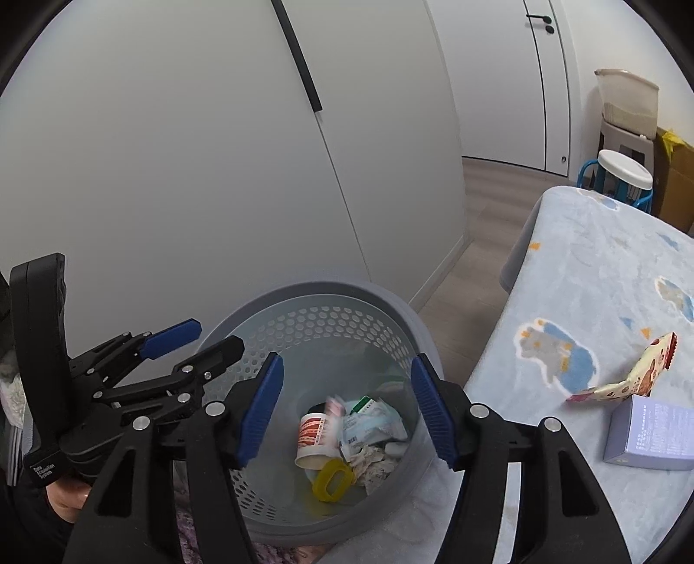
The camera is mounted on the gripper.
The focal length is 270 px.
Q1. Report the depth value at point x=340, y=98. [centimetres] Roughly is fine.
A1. The depth is 37 cm.

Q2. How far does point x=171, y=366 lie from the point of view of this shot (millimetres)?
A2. Around 327 mm.

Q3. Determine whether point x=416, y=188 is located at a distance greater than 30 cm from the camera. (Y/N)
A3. Y.

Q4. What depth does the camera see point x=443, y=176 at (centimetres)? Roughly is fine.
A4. About 68 cm from the camera.

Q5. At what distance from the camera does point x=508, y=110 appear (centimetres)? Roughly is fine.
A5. 110 cm.

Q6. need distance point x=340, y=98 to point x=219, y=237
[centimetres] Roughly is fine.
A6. Just about 31 cm.

